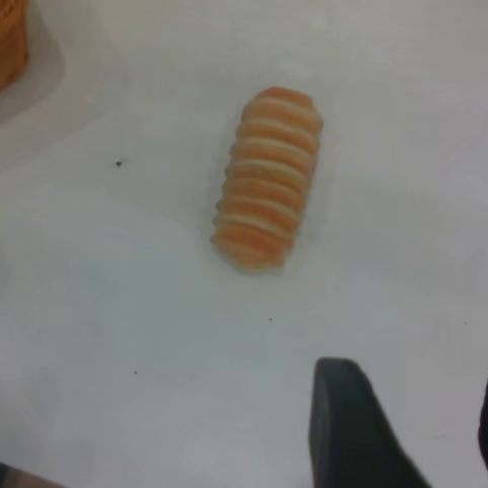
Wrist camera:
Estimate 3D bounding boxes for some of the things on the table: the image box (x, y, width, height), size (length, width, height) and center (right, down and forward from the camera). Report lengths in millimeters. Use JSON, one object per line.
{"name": "orange striped bread roll", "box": [211, 87, 111, 184], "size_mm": [143, 60, 41], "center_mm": [18, -47, 470]}

